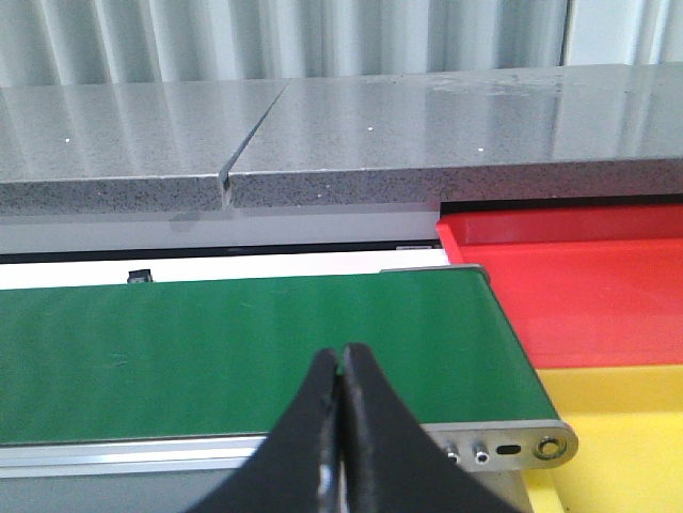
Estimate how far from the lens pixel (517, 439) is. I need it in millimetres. ~249 millimetres.
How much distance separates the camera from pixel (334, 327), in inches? ~13 inches.
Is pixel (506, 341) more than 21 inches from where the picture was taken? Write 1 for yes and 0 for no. 0
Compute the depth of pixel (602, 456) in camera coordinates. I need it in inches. ~12 inches.
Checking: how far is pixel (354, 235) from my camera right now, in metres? ~0.57 metres.
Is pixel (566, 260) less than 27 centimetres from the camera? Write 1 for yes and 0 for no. 0
